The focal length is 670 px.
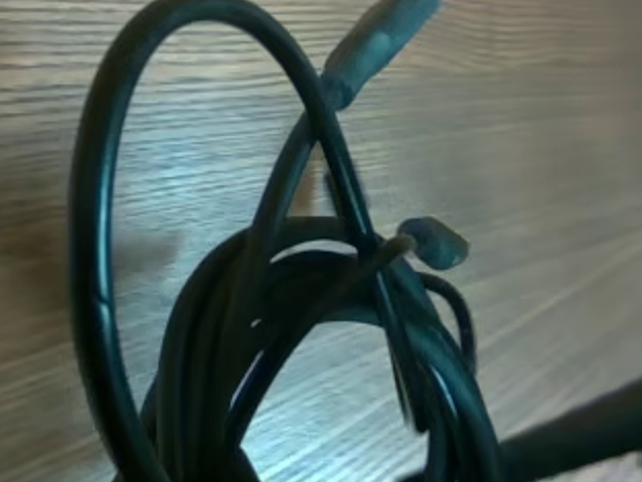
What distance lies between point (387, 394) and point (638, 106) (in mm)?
308

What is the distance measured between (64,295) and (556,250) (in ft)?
0.94

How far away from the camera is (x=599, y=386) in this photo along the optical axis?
42.5 cm

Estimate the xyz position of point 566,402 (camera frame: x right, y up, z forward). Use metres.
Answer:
(0.129, -0.087, 0.388)

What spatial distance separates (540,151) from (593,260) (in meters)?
0.09

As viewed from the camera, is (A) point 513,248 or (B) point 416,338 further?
(A) point 513,248

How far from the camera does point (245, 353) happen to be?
11.1cm

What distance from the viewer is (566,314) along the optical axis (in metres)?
0.39

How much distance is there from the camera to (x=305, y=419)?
0.23 m

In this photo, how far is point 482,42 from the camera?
321 millimetres

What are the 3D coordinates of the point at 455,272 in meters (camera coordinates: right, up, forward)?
(0.056, -0.014, 0.301)

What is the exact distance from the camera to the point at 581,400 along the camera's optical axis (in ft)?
1.33

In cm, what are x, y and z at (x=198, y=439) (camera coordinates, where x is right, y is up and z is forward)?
(-1.7, -2.8, 9.3)

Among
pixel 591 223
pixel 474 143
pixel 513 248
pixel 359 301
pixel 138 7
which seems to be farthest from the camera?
pixel 591 223

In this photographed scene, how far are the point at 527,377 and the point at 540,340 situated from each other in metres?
0.02

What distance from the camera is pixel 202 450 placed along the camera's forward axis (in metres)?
0.09

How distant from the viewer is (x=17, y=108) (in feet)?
0.49

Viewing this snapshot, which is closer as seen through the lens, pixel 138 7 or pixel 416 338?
pixel 416 338

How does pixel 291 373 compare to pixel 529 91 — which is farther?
pixel 529 91

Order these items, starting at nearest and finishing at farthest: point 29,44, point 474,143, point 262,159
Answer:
point 29,44
point 262,159
point 474,143

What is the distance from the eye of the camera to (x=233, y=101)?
0.668ft

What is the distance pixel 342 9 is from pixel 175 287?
0.12 metres

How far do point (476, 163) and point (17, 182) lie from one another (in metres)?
0.22
